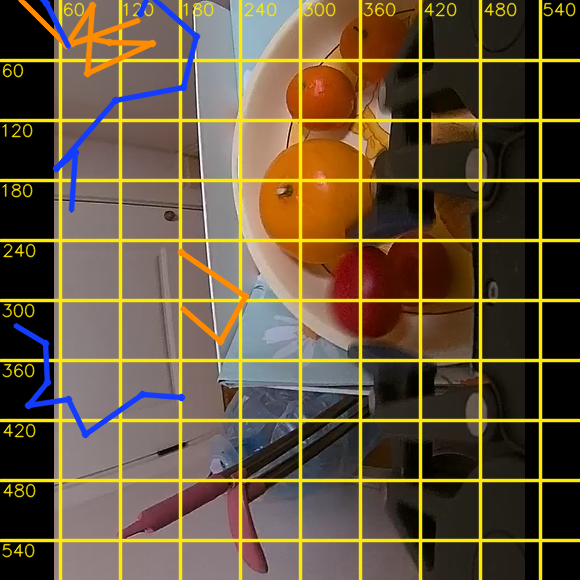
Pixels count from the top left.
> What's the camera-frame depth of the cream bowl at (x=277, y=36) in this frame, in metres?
0.205
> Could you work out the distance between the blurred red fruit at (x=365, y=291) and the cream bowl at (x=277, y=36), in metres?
0.153
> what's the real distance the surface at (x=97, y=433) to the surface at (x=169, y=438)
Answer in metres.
0.255
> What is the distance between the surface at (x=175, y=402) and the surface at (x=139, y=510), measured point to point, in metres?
0.388
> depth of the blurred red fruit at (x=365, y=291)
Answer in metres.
0.176
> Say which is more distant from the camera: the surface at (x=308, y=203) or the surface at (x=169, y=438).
surface at (x=169, y=438)
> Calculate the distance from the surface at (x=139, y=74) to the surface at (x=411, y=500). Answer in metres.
0.939
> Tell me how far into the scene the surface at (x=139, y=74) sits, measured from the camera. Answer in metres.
0.779
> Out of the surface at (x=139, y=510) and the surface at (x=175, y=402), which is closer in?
surface at (x=139, y=510)
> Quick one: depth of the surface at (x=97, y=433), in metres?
0.996
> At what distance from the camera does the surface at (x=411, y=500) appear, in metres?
0.080
